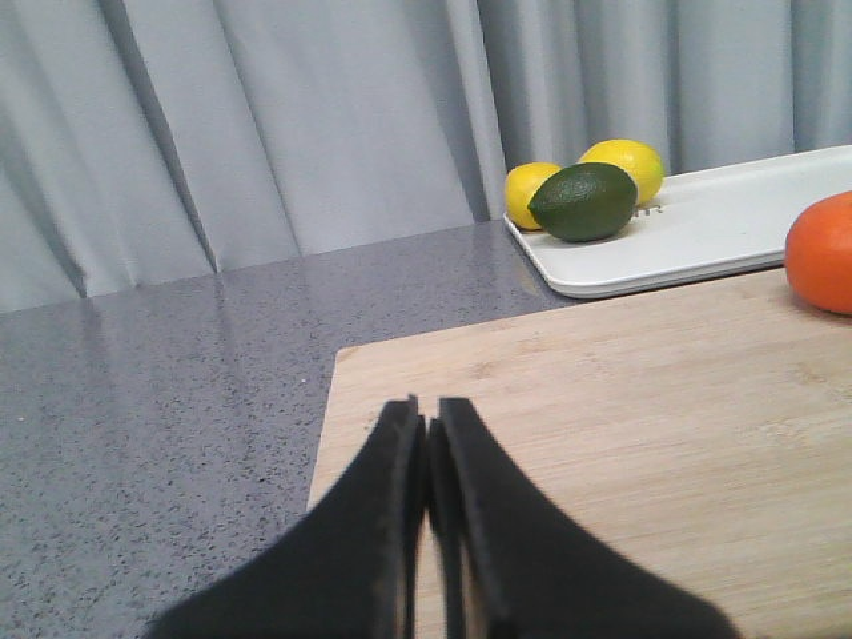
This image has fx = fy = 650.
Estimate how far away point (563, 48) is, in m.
0.679
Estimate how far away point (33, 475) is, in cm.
34.6
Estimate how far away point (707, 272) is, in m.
0.424
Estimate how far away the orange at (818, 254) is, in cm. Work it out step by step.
Real size ≈ 5.2 cm
Edge pixels: (818, 203), (818, 308)
Size in the image = 308 - 203 = 105 px
Depth = focal length * real size / size in the image = 650 * 5.2 / 105 = 32.2 cm
